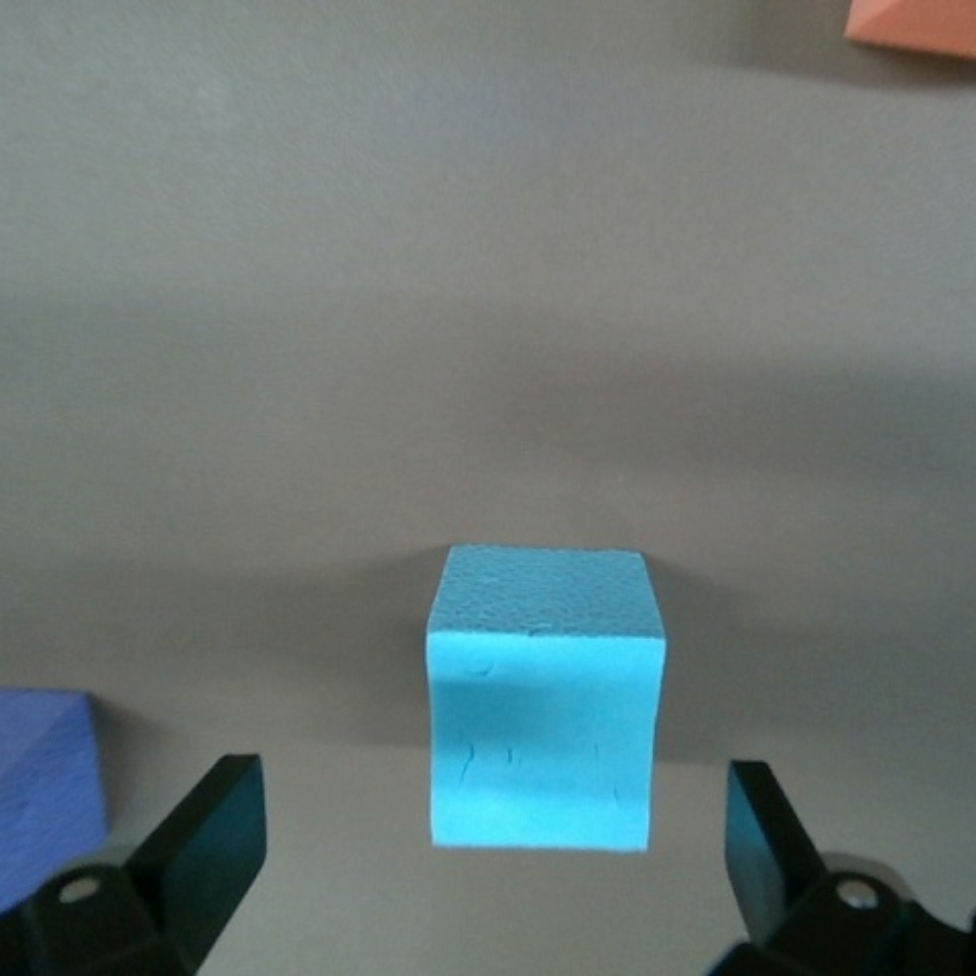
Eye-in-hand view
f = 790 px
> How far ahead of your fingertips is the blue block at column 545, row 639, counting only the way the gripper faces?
The approach depth from the fingertips to the blue block at column 545, row 639 is about 2.7 centimetres.
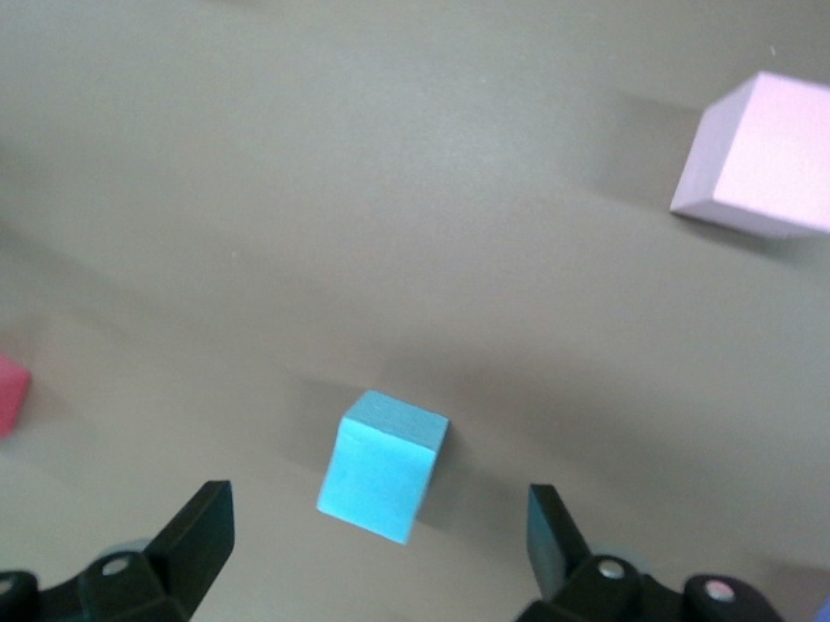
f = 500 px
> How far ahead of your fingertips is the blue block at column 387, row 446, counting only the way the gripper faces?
The approach depth from the fingertips to the blue block at column 387, row 446 is about 12.5 centimetres.
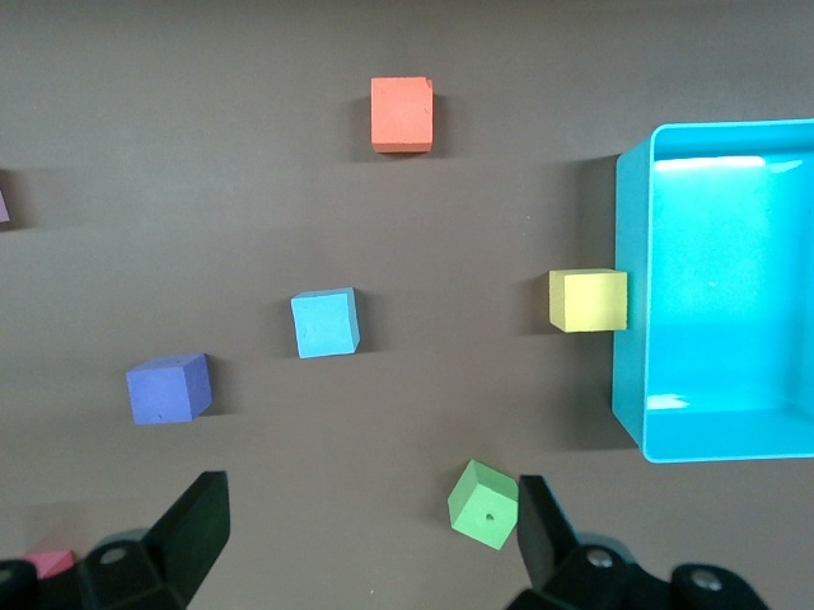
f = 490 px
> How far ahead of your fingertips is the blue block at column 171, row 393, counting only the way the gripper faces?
The approach depth from the fingertips to the blue block at column 171, row 393 is about 34.5 centimetres.
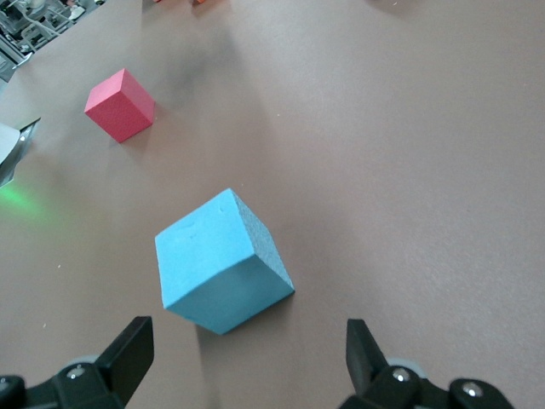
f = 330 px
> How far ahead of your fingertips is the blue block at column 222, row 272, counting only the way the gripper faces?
The approach depth from the fingertips to the blue block at column 222, row 272 is about 2.6 centimetres.
